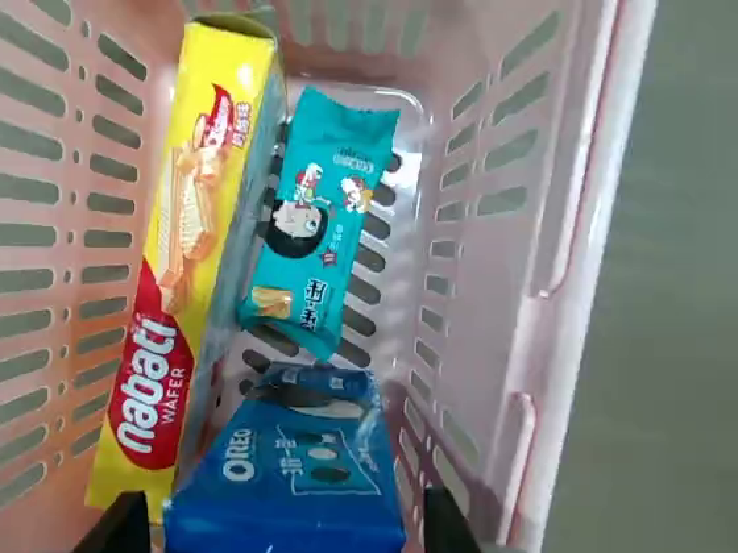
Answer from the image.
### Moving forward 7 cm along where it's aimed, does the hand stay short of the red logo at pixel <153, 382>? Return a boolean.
false

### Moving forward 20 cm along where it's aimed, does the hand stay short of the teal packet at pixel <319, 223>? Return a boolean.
false

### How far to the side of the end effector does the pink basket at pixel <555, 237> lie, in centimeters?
right: 7.2 cm

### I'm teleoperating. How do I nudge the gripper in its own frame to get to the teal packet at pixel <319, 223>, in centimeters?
right: 0.9 cm; up: 8.9 cm; forward: 10.1 cm

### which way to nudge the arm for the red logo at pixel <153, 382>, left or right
left

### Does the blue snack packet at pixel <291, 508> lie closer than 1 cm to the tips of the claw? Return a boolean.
false

